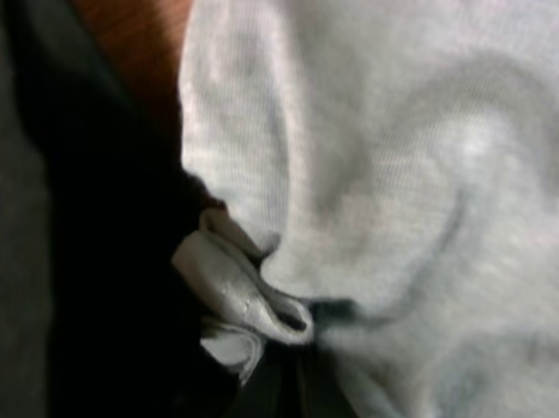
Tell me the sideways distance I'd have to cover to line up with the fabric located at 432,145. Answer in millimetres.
Right 27 millimeters

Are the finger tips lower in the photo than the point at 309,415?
No

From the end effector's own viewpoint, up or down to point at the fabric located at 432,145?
Up

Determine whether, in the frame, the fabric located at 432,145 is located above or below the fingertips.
Above

